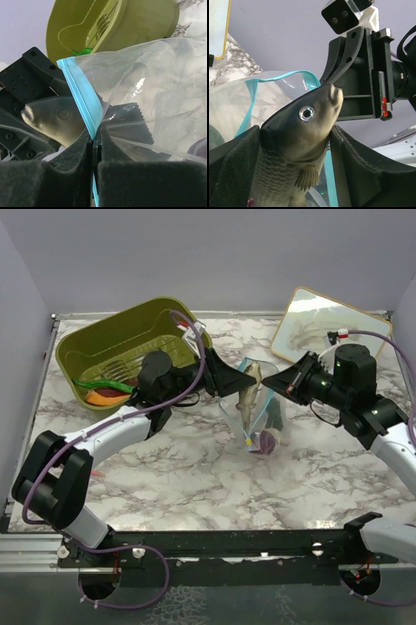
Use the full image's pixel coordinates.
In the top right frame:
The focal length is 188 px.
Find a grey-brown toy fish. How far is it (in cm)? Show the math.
Position in the image: (300, 142)
Opposite edges: (260, 135), (324, 155)
Apparent size = √((324 − 260)² + (155 − 135)²) = 67 px
True size ≈ 4.8 cm
Distance from the camera = focal length × true size / apparent size = 188 × 4.8 / 67 = 13.5 cm
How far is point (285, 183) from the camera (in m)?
0.138
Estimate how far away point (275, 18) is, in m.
0.640
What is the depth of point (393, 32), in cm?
60.4
